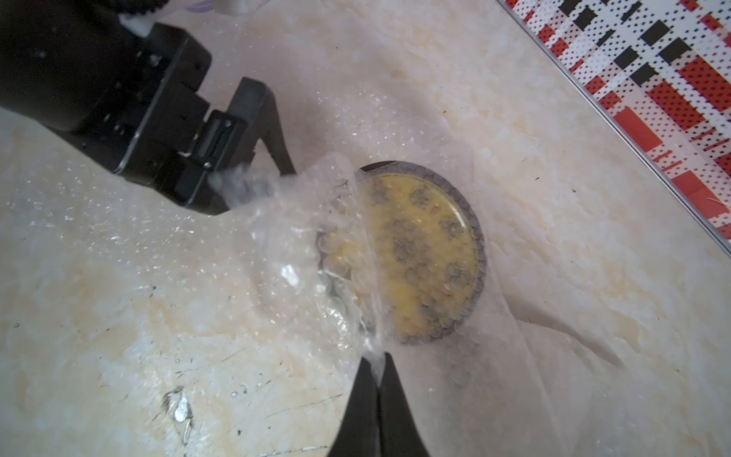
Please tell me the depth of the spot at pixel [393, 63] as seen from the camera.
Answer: Seen from the camera, the spot at pixel [393, 63] lies at a depth of 31.5 cm.
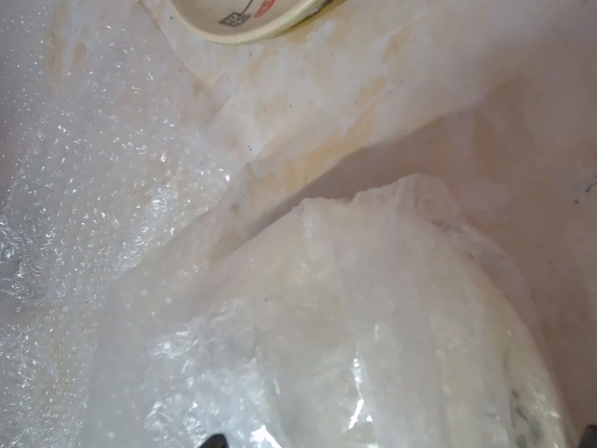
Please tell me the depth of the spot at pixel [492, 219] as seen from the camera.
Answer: Seen from the camera, the spot at pixel [492, 219] lies at a depth of 11.0 cm.
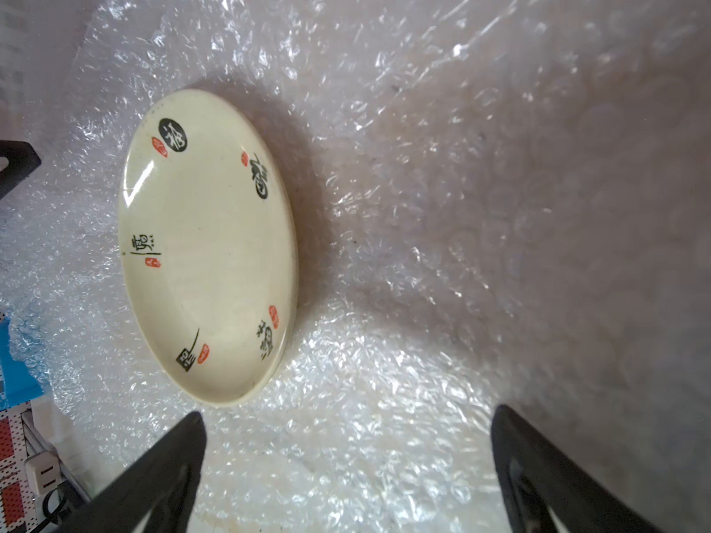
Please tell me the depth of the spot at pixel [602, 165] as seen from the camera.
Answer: Seen from the camera, the spot at pixel [602, 165] lies at a depth of 8.3 cm.
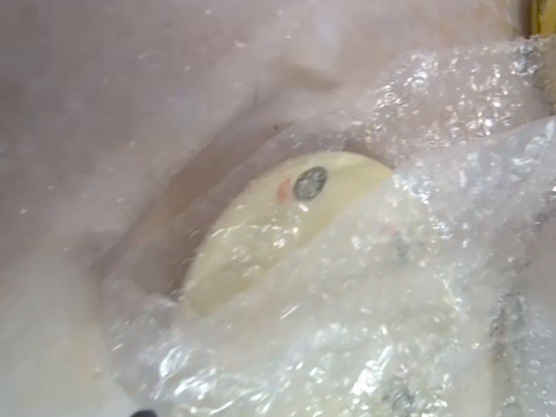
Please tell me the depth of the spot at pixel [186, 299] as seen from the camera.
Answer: Seen from the camera, the spot at pixel [186, 299] lies at a depth of 17.2 cm.
